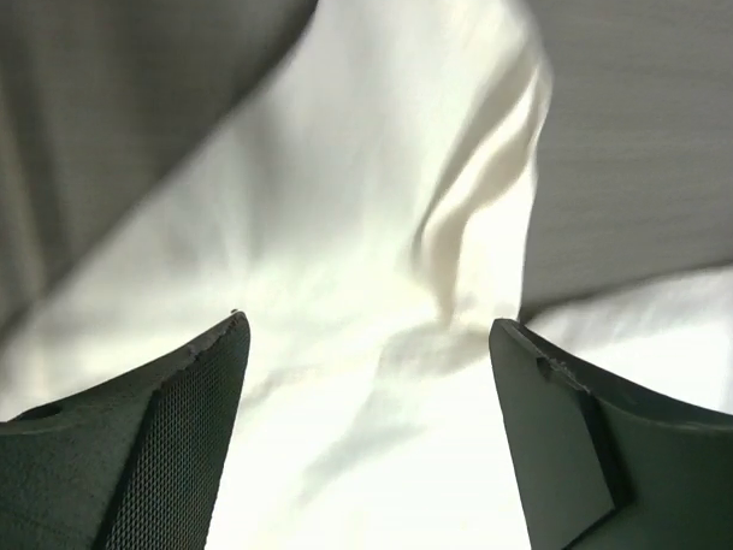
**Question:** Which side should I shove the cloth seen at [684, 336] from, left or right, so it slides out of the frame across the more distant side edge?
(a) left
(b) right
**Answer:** (b) right

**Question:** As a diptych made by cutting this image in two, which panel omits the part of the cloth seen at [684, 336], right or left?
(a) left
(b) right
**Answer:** (a) left

